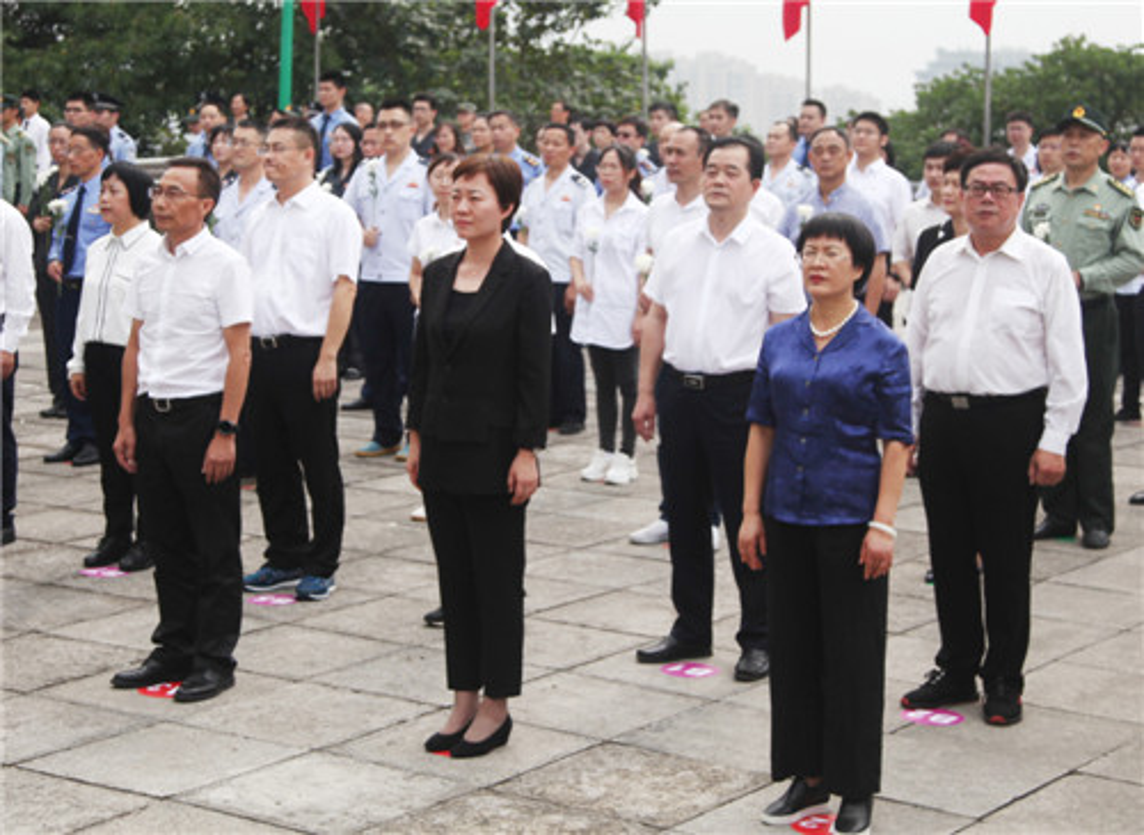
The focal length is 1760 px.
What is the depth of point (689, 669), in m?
6.67
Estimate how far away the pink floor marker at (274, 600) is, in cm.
776.6
